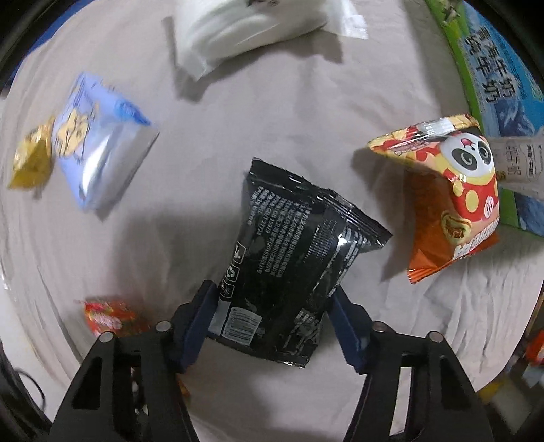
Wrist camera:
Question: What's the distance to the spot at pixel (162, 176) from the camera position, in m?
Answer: 0.105 m

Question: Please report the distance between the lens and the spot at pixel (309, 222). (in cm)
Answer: 9.2 cm

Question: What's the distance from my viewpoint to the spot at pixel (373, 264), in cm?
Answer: 10.8 cm

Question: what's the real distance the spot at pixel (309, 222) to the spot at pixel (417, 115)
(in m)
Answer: 0.103 m

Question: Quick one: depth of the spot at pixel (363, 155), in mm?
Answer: 100 mm

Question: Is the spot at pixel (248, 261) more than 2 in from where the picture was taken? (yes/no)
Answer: yes

